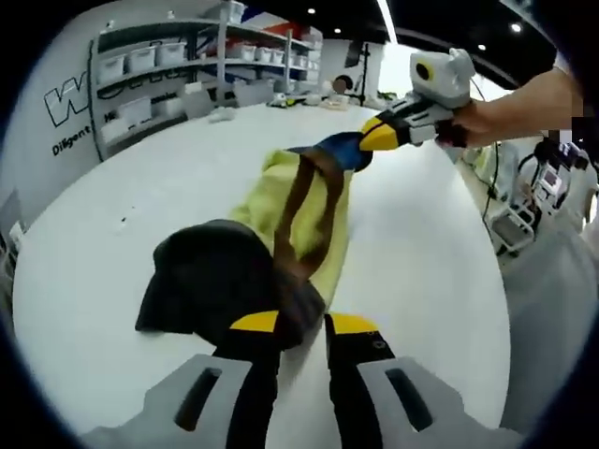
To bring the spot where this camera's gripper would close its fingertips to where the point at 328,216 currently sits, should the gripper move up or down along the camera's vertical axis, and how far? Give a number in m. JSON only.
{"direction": "up", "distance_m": 0.058}

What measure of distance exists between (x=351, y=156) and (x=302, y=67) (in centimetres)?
424.0

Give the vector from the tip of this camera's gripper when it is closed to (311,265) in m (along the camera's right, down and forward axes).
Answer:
(0.010, -0.013, 0.054)

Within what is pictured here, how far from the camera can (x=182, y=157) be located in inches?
16.25

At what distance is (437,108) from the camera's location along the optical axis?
0.569 feet

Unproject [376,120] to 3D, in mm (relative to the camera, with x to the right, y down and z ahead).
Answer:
(93, -131, 215)

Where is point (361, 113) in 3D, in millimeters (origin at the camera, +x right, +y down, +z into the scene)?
(391, -737, 1146)

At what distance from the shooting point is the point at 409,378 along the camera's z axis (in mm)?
45

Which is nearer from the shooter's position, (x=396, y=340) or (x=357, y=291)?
(x=396, y=340)

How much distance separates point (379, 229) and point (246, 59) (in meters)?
2.96

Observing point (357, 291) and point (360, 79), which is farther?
point (360, 79)

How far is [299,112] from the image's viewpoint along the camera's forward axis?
91.7 cm

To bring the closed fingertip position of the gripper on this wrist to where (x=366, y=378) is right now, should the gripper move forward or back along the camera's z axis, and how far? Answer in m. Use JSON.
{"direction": "back", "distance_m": 0.075}

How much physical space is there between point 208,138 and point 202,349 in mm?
585

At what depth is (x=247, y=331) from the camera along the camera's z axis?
0.274ft

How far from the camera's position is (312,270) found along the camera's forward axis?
0.575 ft

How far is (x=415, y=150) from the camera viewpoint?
1.964 ft

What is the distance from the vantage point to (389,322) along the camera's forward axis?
156 mm

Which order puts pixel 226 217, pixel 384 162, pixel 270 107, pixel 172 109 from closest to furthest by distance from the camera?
pixel 226 217 < pixel 384 162 < pixel 270 107 < pixel 172 109

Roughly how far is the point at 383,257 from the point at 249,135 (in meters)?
0.52

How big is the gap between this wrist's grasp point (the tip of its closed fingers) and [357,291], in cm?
8.3

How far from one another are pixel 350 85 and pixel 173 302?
105.31 inches

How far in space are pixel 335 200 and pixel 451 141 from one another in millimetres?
204

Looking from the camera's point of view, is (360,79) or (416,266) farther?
(360,79)

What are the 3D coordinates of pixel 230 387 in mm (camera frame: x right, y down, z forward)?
(-23, 53, 44)

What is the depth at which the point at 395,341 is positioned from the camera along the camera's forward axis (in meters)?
0.14

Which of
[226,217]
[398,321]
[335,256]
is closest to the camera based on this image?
[398,321]
